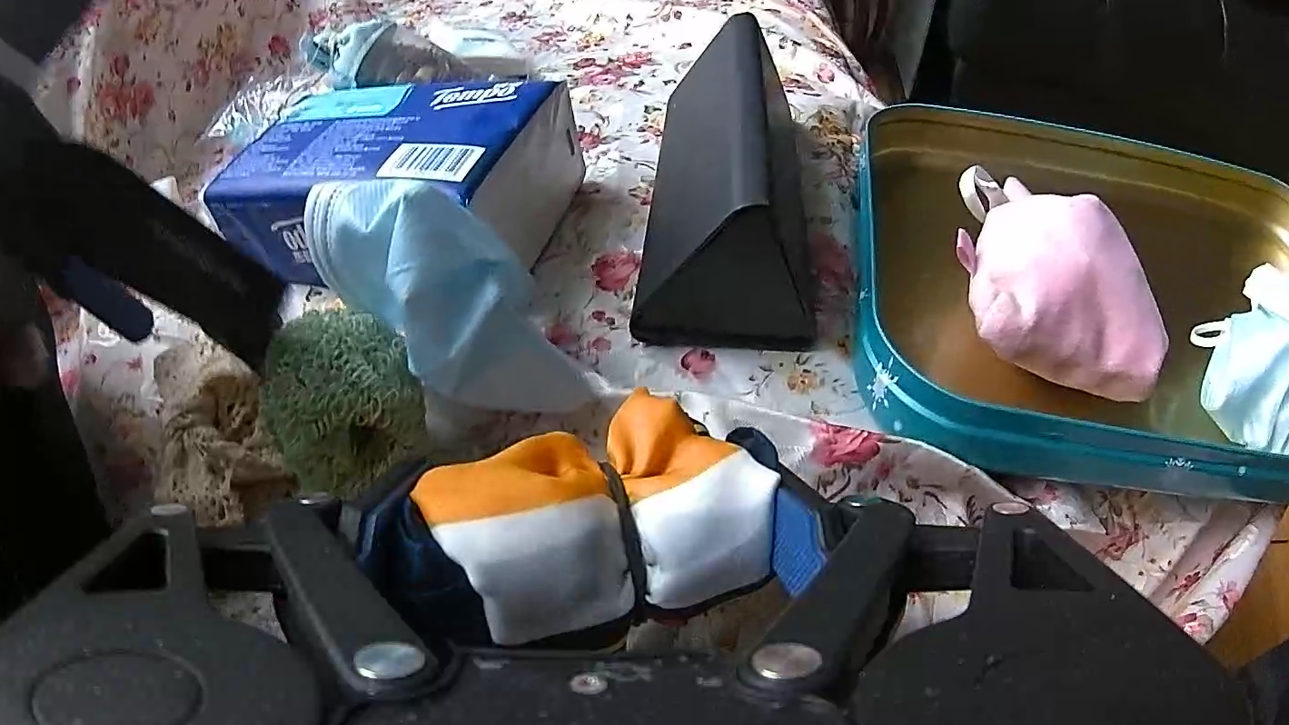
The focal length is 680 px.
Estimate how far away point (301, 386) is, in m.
0.18
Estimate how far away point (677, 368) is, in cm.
22.7
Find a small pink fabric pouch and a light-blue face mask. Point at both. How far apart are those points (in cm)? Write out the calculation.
Small pink fabric pouch: at (1062, 299), depth ≈ 17.8 cm
Light-blue face mask: at (401, 250), depth ≈ 17.8 cm
Offset in the image plane ≈ 20.1 cm
Depth offset = 17.8 - 17.8 = 0.0 cm
Total distance = sqrt(offset in the image plane^2 + depth offset^2) = sqrt(20.1^2 + 0.0^2) = 20.1 cm
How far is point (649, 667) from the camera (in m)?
0.06
